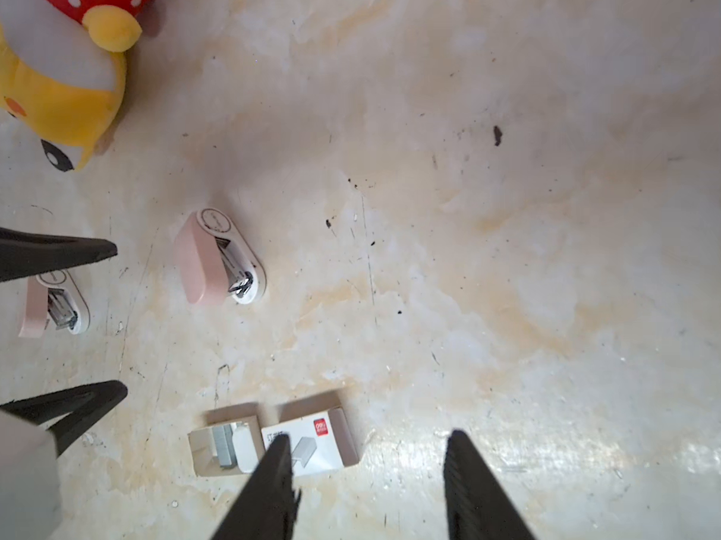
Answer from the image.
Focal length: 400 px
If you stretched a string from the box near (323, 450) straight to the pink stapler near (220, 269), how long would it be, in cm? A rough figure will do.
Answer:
12 centimeters
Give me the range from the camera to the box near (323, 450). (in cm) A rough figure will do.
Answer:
23 centimeters
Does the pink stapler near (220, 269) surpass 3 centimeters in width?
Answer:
yep
